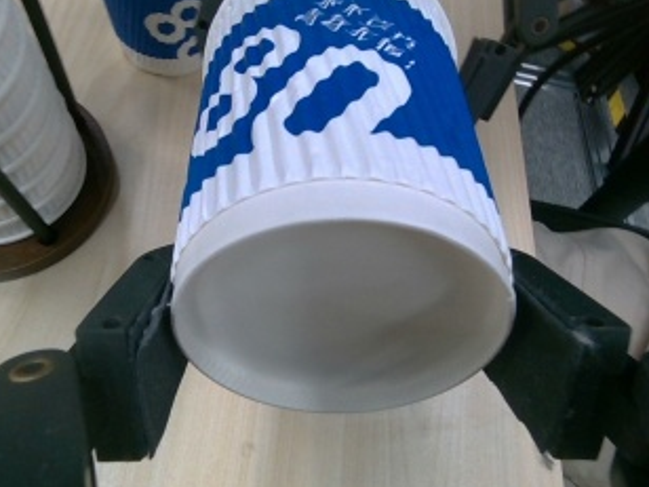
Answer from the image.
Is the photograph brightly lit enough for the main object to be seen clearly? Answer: Yes, the lighting is adequate and the main object is clearly visible.
how far between the cup @ <336, 150> and the spot at <437, 123>
Tell me briefly. Answer: Best guess: 20 mm.
Depth of the cup @ <336, 150> from the viewer? Tell me briefly. Answer: Approximately 68 mm.
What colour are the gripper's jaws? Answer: Black or very dark grey
How far back from the spot at <409, 329> is the spot at <567, 182> along the optical axis? Tell me briefly. Answer: My estimate is 1100 mm.
How far does the spot at <409, 85> lie from the point of view of this shot? Tell me briefly. Answer: Approximately 79 mm.
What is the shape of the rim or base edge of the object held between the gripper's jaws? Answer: Round
